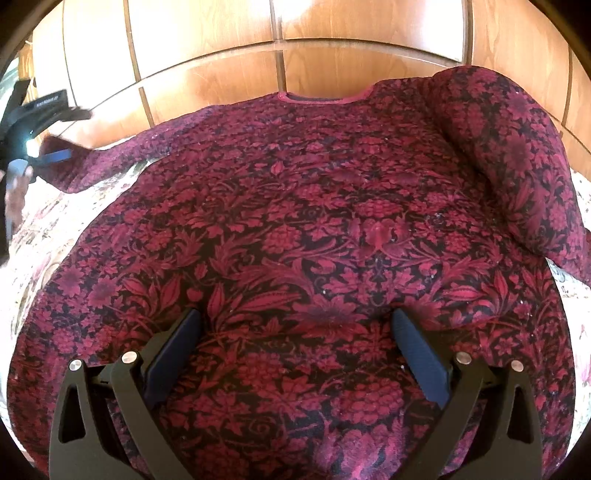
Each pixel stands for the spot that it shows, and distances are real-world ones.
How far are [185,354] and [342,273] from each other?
83mm

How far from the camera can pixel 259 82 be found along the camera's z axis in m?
0.366

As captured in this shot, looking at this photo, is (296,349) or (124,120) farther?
(124,120)

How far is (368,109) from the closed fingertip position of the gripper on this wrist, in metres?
0.255

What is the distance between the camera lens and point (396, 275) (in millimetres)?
104

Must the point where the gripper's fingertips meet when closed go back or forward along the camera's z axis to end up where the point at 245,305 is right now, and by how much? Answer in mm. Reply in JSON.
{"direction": "back", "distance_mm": 26}

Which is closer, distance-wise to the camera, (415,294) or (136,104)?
(415,294)

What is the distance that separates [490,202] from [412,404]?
0.166 m

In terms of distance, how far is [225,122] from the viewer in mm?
253

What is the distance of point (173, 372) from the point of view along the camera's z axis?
0.073 meters

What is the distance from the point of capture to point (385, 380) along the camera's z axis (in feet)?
0.252

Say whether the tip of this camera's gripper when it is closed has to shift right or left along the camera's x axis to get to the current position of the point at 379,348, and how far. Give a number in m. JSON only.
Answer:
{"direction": "right", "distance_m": 0.036}

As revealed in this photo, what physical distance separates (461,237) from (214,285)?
14.1cm

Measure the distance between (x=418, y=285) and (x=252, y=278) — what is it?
0.082 m

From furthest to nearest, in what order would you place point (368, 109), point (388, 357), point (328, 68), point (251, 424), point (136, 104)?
point (136, 104), point (328, 68), point (368, 109), point (388, 357), point (251, 424)

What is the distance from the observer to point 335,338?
0.306 feet

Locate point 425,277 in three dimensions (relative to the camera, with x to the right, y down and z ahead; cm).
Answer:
(6.4, 1.5, 10.0)

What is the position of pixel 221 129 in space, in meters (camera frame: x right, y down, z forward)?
(-0.092, -0.145, 0.242)

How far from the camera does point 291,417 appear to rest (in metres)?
0.068

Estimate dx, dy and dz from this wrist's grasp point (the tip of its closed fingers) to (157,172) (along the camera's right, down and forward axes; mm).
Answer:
(-147, -115, 67)

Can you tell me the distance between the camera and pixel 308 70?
334mm

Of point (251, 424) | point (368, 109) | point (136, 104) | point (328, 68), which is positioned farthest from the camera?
point (136, 104)

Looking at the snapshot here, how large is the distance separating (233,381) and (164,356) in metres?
0.030

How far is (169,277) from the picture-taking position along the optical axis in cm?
11.2

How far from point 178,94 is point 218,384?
579 mm

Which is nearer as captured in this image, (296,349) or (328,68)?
(296,349)

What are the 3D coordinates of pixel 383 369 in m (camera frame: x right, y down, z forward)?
(0.036, 0.051, 0.081)
